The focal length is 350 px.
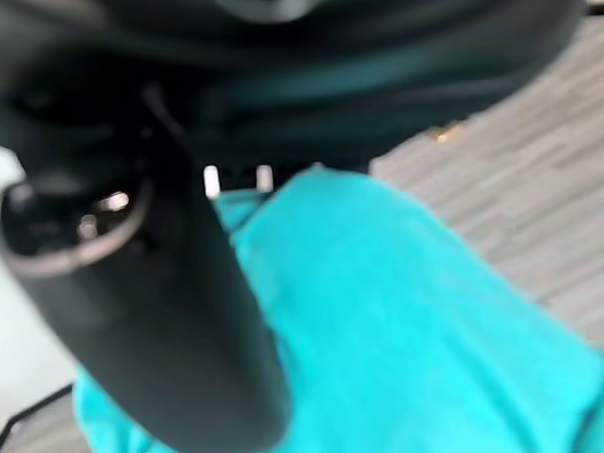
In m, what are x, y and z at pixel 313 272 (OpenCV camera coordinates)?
(0.003, 0.013, 0.097)

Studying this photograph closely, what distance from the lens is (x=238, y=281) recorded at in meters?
0.067

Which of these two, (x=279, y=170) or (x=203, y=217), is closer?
(x=203, y=217)

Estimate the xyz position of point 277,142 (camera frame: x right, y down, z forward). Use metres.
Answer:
(-0.005, -0.016, 0.064)

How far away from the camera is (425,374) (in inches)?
3.51

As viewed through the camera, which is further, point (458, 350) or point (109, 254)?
point (458, 350)

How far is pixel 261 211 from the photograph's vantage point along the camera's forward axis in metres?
0.102

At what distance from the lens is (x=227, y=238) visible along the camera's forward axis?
66 mm

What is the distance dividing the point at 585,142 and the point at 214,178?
118.2cm

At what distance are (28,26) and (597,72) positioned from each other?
1548mm

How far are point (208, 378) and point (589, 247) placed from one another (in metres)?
0.933

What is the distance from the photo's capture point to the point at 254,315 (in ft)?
0.239

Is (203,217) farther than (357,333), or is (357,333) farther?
(357,333)

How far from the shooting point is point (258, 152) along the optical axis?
0.229ft

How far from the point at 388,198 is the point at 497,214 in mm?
983

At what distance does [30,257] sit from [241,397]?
4.4cm

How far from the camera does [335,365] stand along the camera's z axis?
0.090m

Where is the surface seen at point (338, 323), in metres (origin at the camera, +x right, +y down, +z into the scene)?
(0.010, 0.026, 0.093)

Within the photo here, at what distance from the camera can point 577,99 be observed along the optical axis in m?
1.112

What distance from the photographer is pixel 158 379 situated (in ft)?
0.200

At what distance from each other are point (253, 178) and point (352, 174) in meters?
0.032
